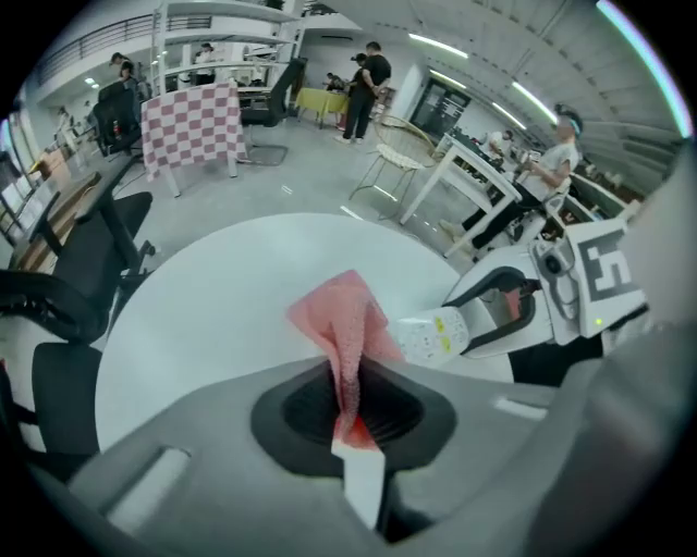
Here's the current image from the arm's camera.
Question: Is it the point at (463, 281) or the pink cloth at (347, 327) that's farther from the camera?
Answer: point at (463, 281)

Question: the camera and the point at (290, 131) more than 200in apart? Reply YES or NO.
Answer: NO

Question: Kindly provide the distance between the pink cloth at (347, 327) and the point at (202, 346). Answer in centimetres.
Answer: 11.9

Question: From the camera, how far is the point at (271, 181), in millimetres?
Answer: 1297

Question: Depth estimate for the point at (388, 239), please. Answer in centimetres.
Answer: 22.4

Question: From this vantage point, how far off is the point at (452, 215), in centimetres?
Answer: 191.2

